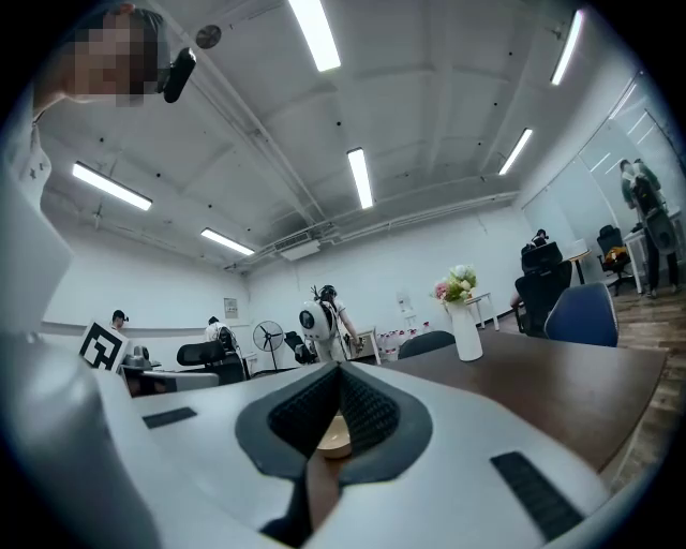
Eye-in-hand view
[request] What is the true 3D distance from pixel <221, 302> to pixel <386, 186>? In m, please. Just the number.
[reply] 4.80
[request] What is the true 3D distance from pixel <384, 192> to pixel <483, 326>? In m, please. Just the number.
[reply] 3.64
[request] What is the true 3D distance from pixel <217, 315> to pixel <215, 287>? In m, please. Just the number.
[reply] 0.69
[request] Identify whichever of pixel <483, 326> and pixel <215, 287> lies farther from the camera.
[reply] pixel <215, 287>
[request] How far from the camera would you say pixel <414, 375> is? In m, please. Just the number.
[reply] 0.53
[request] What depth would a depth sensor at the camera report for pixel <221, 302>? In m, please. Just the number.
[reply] 3.42
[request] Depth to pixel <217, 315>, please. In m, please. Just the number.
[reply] 3.20
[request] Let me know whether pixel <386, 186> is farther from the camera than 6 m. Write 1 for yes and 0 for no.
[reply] 0
